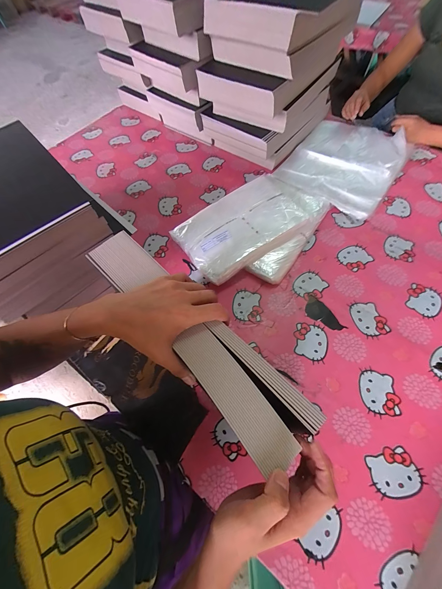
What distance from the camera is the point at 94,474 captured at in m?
0.24

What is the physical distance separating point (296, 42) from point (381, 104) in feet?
2.77

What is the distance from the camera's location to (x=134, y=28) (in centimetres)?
79.0

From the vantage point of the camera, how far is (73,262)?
18.64 inches

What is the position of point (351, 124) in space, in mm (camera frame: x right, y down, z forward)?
(510, -662, 947)

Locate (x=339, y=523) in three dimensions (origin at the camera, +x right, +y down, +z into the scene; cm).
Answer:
(19.6, 37.9, 40.1)

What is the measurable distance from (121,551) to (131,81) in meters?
1.34

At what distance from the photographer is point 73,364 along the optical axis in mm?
554

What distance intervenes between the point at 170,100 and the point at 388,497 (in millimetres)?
1217

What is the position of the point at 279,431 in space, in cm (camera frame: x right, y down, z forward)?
(6.0, 14.0, 24.8)

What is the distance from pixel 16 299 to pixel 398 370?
762 millimetres

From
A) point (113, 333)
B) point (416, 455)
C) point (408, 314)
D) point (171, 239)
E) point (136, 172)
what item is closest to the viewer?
point (113, 333)

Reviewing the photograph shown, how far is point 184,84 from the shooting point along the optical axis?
0.77 metres

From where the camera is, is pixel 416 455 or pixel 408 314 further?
pixel 408 314

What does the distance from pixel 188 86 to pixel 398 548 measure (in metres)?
1.20

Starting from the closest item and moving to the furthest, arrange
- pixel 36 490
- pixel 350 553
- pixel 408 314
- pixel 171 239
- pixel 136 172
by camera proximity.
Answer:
1. pixel 36 490
2. pixel 350 553
3. pixel 408 314
4. pixel 171 239
5. pixel 136 172

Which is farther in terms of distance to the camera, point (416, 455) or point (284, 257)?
point (284, 257)

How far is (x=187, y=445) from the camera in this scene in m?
0.46

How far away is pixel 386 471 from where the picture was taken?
1.407ft

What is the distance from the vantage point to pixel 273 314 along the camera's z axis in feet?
1.90

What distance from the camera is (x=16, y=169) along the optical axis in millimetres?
512

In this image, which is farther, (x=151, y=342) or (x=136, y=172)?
(x=136, y=172)

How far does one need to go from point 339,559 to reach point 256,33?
3.855 ft
